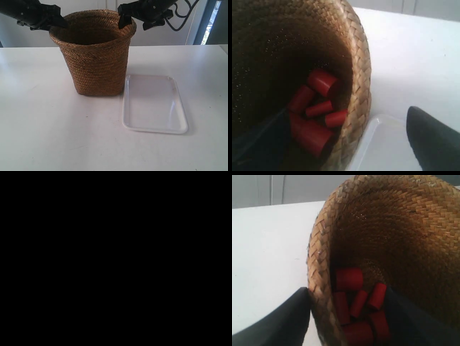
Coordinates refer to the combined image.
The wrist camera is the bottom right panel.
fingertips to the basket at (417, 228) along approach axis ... 177 millimetres
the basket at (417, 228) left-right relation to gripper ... Right
